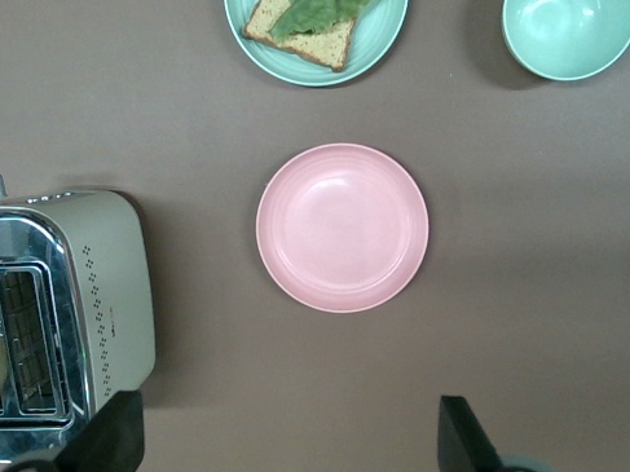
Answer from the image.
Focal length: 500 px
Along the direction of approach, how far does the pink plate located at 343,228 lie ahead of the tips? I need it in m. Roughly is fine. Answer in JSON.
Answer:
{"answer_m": 0.44}
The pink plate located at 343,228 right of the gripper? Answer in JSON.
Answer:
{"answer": true}
